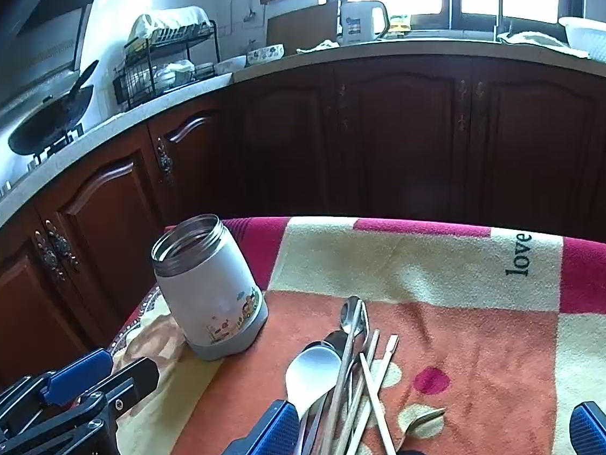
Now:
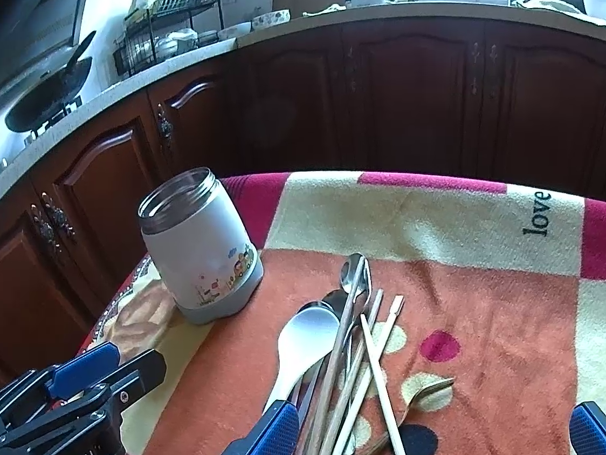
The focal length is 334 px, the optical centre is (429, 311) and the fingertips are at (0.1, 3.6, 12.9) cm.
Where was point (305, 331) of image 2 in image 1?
[310, 368]
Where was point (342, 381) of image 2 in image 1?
[345, 413]
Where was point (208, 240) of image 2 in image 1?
[218, 284]
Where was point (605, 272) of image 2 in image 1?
[582, 306]
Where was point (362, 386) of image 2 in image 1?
[363, 417]
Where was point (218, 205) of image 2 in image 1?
[227, 252]
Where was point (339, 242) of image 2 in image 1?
[338, 285]
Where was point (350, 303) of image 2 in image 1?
[350, 342]
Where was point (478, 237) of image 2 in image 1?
[464, 279]
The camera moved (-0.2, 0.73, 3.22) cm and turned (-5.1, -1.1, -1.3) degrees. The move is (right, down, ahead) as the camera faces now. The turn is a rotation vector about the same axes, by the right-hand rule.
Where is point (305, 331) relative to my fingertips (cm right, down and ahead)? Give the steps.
In image 1: (310, 368)
Lens distortion: too large to triangulate
Depth by eye ~ 26.2 cm
Right of the camera ~ -10.2 cm
Down from the camera ~ 1.6 cm
From the fingertips = (right, down, depth) - fingertips = (-10.2, 1.6, 26.2) - (0.1, 3.6, 12.9) = (-10.3, -2.0, 13.3) cm
Between the fingers? no
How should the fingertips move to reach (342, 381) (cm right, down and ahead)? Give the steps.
In image 1: (345, 413)
Lens distortion: too large to triangulate
Depth by eye ~ 24.1 cm
Right of the camera ~ -6.5 cm
Down from the camera ~ 5.3 cm
From the fingertips = (right, down, depth) - fingertips = (-6.5, 5.3, 24.1) - (0.1, 3.6, 12.9) = (-6.6, 1.7, 11.2) cm
Between the fingers? no
